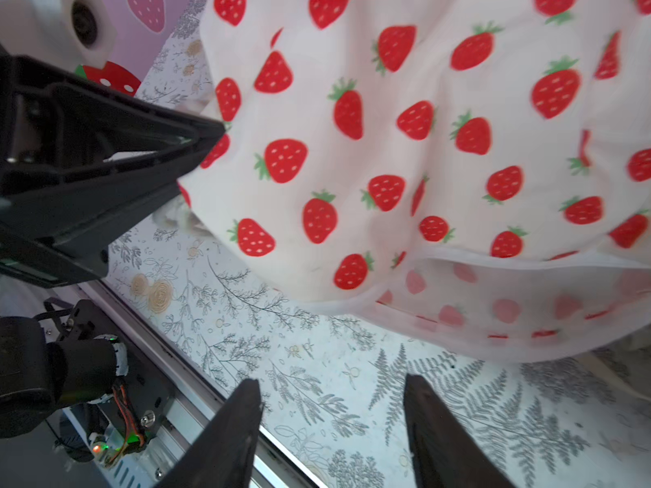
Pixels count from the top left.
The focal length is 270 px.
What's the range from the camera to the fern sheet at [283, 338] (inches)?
Depth: 11.2 in.
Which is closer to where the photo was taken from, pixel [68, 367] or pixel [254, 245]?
Pixel [254, 245] is closer to the camera.
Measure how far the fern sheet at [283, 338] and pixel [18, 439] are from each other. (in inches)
~14.8 in
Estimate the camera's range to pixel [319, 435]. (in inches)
10.0 in from the camera.
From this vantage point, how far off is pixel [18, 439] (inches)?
I'd say 14.0 in.
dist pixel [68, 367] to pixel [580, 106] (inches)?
Approximately 17.5 in.
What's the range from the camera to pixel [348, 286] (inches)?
It's roughly 4.9 in from the lens.
